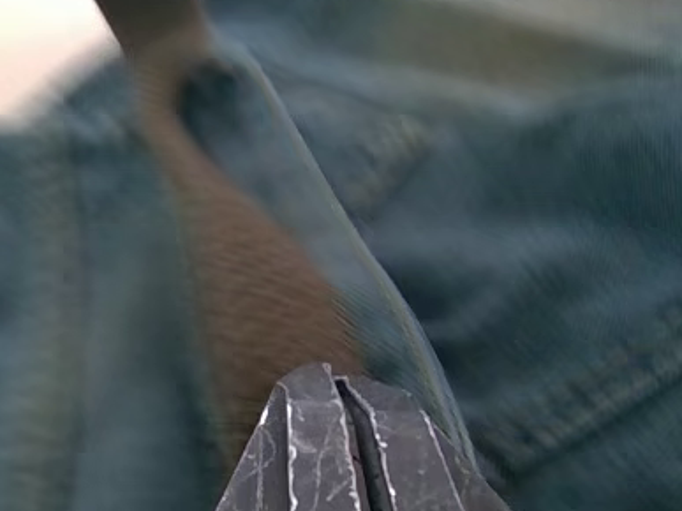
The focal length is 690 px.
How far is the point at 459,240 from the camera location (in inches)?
6.75

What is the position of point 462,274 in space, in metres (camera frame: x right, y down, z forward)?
(0.028, 0.005, 0.164)

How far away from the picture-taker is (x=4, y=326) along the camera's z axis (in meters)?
0.19

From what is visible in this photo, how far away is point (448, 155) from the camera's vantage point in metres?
0.20

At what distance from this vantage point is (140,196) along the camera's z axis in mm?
203

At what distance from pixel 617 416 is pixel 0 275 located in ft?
0.56

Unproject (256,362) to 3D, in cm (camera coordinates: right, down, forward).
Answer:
(-1.4, 1.8, 11.6)

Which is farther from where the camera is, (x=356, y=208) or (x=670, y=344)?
(x=356, y=208)

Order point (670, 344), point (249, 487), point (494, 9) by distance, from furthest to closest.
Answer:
point (494, 9) > point (670, 344) > point (249, 487)

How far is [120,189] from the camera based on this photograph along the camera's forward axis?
20.7 cm

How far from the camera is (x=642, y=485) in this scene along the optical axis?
124 millimetres

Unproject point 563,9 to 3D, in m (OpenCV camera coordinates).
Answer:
(0.072, -0.080, 0.237)

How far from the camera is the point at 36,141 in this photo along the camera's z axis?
0.754 ft

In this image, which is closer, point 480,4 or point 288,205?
point 288,205

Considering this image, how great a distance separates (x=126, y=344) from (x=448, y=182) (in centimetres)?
9.5

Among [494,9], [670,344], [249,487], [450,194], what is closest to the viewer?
[249,487]

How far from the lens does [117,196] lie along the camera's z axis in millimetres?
207

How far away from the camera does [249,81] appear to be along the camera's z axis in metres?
0.21

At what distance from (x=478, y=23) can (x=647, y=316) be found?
0.446 feet

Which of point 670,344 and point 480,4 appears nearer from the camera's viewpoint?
point 670,344

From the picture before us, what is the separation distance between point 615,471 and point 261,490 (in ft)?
0.28

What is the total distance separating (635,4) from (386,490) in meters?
0.21

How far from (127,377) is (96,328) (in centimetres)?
2.2
